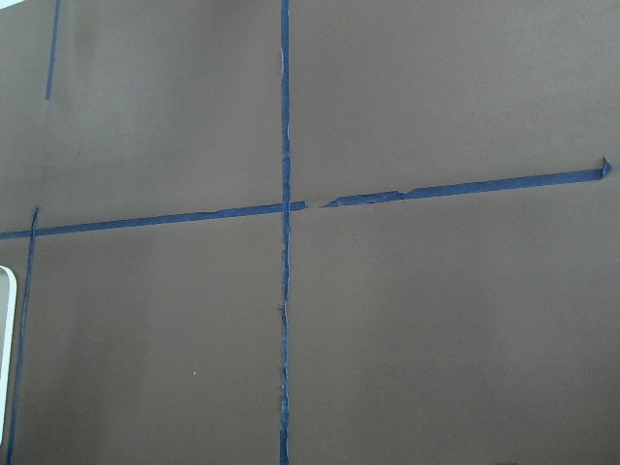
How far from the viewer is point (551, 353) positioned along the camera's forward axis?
0.381 m

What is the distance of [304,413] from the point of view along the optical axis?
0.451 metres

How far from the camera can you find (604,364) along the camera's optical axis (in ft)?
1.200

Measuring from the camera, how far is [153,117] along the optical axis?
59.3cm

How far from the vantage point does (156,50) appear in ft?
2.008

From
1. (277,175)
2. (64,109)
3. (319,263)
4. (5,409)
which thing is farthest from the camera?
(64,109)

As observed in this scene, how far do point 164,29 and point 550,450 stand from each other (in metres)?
0.655

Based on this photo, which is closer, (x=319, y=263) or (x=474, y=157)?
(x=474, y=157)

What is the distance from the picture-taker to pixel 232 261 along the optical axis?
512 mm

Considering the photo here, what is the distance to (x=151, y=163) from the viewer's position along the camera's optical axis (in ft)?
1.907

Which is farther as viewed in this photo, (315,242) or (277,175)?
(277,175)

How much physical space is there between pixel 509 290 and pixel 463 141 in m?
0.148

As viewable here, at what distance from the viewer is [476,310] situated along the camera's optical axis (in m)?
0.409

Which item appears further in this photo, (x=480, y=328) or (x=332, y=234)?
(x=332, y=234)

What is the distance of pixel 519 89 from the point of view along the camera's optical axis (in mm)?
427

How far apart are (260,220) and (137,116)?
247mm

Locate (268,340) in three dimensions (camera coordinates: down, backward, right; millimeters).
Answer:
(117, -479, -45)

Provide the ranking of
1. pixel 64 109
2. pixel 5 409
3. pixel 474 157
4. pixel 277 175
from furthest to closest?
pixel 64 109, pixel 5 409, pixel 277 175, pixel 474 157

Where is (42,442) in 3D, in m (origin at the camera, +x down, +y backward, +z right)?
(0.271, -0.571, -0.345)

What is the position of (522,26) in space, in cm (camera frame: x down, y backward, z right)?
(-19.9, -43.6, 20.6)

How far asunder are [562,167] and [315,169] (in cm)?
23.9

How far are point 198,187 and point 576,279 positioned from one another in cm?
41.2

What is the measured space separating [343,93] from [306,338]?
0.269 meters
